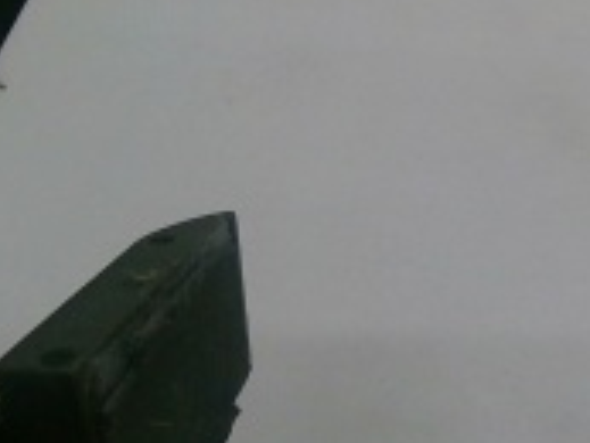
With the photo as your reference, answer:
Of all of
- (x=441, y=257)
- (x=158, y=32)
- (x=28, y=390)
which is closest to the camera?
(x=28, y=390)

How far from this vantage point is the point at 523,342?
7.45 inches

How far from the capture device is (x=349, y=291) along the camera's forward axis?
0.204m

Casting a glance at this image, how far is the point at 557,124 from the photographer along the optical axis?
267 millimetres

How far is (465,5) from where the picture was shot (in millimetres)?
338

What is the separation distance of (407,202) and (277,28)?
0.380 feet

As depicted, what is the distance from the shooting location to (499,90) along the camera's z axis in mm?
283

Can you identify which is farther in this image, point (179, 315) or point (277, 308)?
point (277, 308)

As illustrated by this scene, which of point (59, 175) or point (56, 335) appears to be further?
point (59, 175)

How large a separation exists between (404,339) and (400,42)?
15.9cm

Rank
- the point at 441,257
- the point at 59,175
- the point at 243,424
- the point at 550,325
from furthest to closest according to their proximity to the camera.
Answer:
the point at 59,175 > the point at 441,257 > the point at 550,325 > the point at 243,424

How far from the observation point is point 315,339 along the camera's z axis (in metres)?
0.192

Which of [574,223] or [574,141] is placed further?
[574,141]

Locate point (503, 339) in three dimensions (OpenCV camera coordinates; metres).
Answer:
(0.055, 0.031, 0.190)

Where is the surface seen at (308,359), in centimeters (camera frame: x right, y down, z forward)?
(0.4, 3.4, 18.7)

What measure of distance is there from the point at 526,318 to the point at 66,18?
215 millimetres

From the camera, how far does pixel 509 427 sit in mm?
170

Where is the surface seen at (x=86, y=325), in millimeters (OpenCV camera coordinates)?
(-19, 10, 76)

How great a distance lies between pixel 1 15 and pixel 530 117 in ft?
3.894

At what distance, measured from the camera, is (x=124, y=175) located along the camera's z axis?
0.240 meters

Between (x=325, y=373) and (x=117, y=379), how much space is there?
116mm

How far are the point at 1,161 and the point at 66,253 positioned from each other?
4.7 centimetres

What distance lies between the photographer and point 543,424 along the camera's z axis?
6.70 inches
